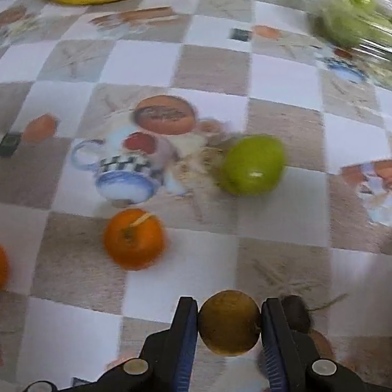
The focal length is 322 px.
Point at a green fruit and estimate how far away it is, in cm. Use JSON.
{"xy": [252, 164], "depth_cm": 19.8}
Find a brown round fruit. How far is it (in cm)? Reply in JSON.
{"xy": [231, 322], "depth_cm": 11.3}
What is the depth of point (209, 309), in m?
0.114
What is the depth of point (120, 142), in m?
0.228
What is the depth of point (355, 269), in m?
0.215
